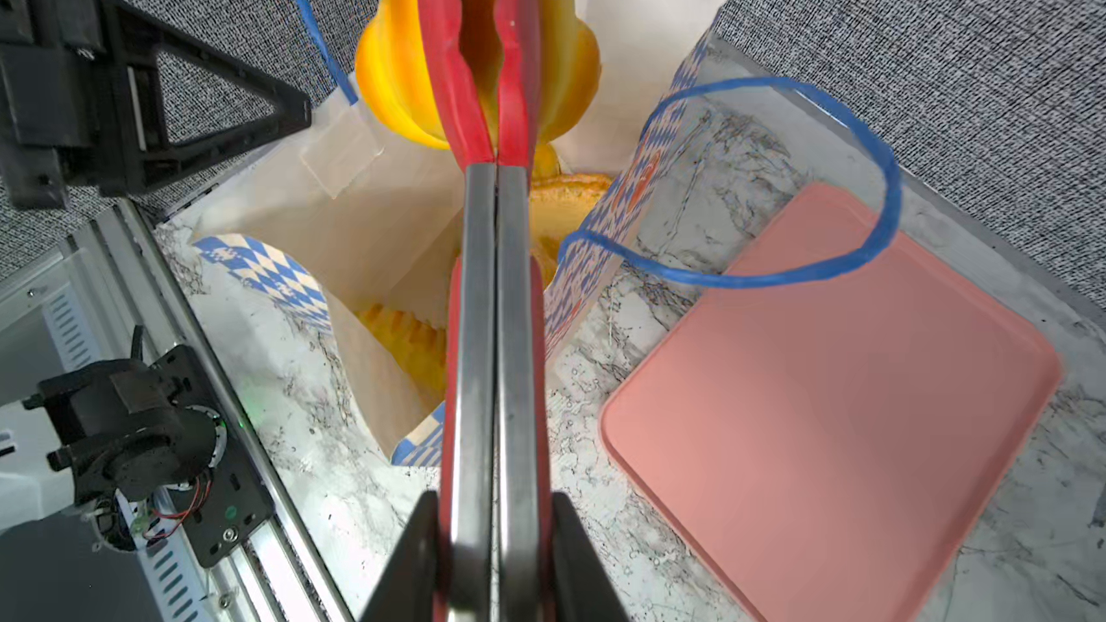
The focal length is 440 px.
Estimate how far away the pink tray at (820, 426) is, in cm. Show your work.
Physical size ≈ 37.9 cm
Opposite edges: (716, 575), (938, 260)
Size in pixels = √((938 - 716)² + (575 - 260)²) = 385 px
Distance from the camera = focal length · physical size / size in pixels = 440 · 37.9 / 385 = 43.3 cm
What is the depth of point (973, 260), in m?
0.457
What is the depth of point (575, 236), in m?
0.182
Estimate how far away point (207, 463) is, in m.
0.407
